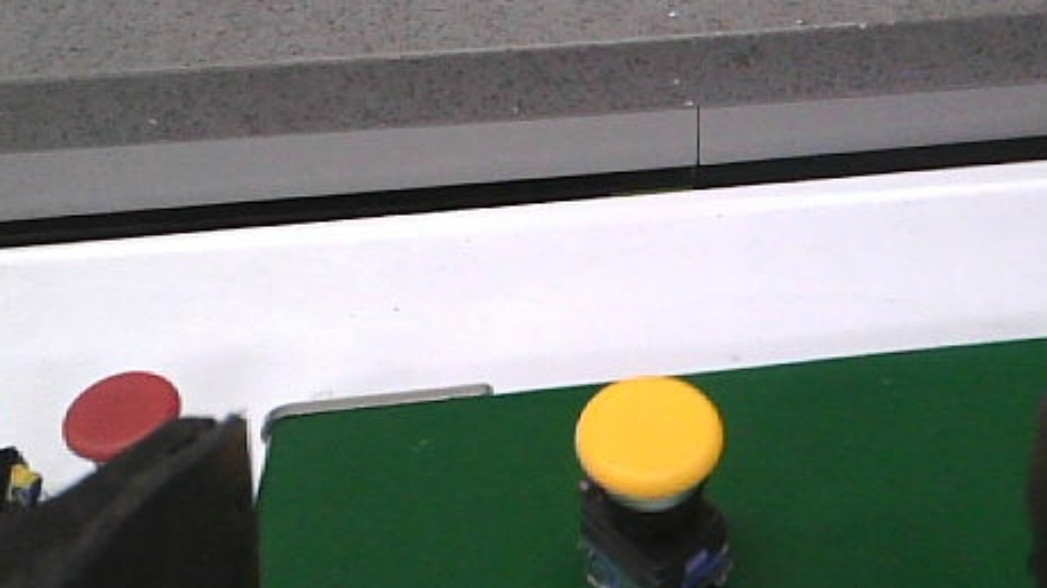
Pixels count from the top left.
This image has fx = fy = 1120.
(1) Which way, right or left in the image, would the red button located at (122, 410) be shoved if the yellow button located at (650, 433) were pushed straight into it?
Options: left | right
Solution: left
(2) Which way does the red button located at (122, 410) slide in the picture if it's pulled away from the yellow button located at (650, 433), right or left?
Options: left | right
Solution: left
